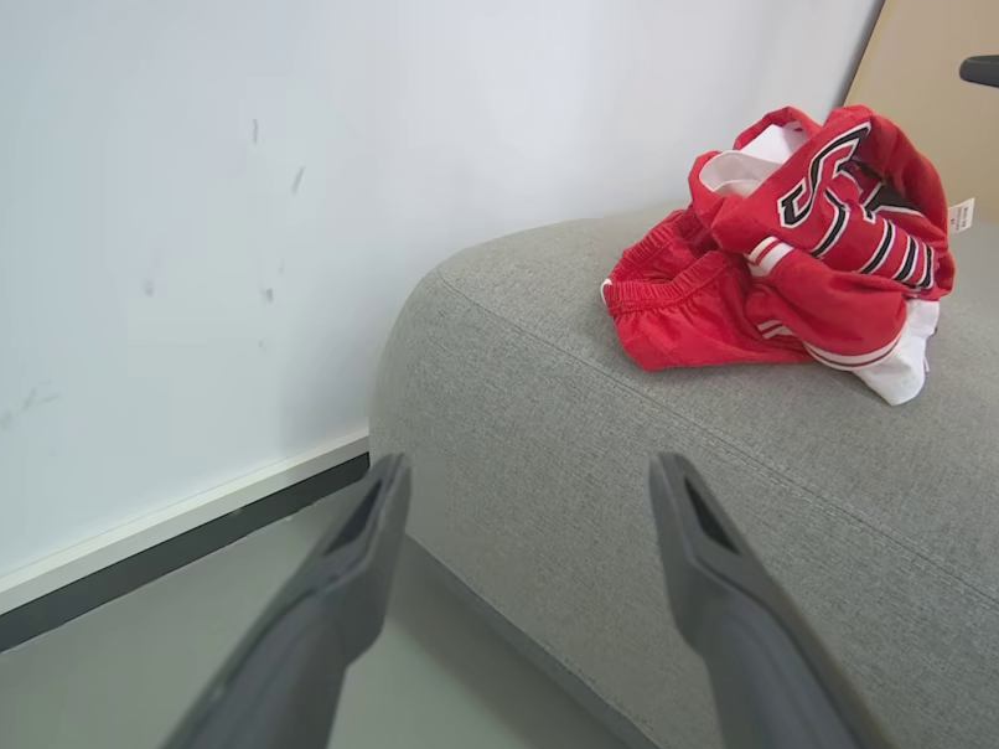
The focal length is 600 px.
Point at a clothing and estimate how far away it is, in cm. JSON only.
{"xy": [791, 273], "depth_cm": 33.2}
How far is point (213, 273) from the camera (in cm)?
45.1
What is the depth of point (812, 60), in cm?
104.7
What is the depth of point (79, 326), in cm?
39.9
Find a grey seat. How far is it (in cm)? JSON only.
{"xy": [951, 517], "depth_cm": 30.5}
